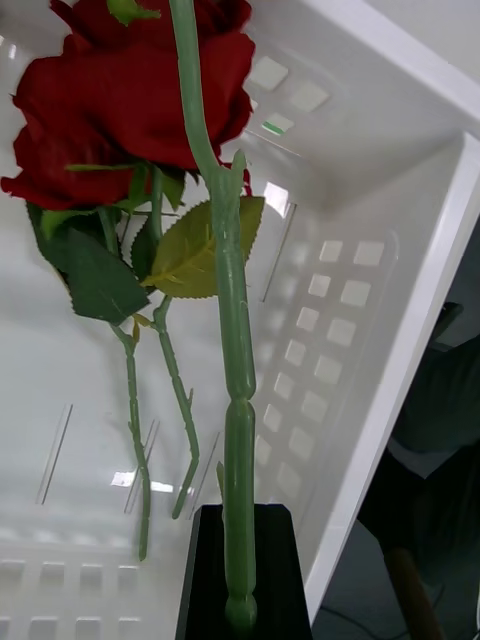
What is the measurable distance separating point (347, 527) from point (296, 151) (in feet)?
0.801

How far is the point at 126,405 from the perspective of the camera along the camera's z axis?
0.898 ft

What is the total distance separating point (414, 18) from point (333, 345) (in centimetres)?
25.6

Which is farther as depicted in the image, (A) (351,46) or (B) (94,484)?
(B) (94,484)

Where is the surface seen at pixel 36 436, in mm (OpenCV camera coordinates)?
(-132, 76, 259)

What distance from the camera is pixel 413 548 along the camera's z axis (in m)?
0.712

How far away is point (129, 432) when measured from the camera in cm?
27.8

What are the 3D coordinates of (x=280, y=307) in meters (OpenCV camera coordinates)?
(0.035, -0.011, 0.299)

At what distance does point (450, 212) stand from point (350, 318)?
0.080 meters

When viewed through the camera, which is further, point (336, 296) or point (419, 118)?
point (336, 296)

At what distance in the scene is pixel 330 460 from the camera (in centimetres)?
23.1

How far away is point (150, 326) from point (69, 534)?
0.529 ft

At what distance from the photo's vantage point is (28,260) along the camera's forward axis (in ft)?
0.788

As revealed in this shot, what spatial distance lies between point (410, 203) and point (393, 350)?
0.284 ft

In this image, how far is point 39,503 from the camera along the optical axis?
0.267 m

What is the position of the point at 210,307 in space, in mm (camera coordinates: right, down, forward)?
(-17, -10, 282)

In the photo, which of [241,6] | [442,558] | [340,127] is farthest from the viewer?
[442,558]

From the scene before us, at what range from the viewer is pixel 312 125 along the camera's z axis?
0.234 meters

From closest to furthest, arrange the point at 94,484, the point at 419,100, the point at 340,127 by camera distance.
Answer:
the point at 419,100, the point at 340,127, the point at 94,484

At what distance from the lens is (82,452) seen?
0.270 m

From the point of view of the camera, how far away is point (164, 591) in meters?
0.274

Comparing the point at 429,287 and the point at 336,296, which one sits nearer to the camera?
the point at 429,287

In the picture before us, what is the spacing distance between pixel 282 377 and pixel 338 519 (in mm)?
102
